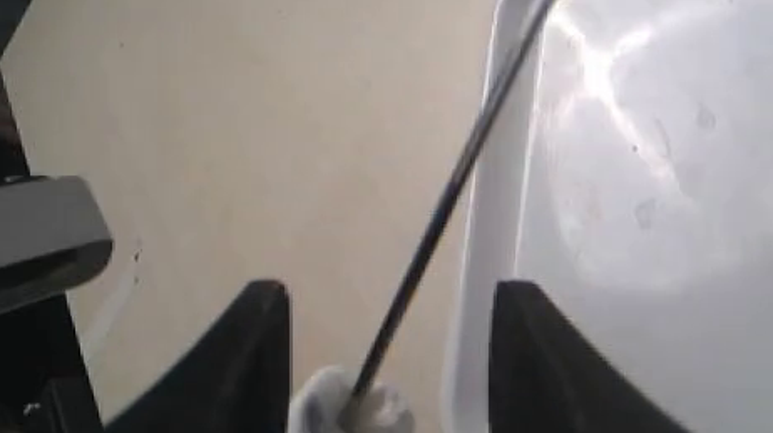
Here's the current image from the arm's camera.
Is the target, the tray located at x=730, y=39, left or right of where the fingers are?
right

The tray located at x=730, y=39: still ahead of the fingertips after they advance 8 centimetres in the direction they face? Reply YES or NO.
YES

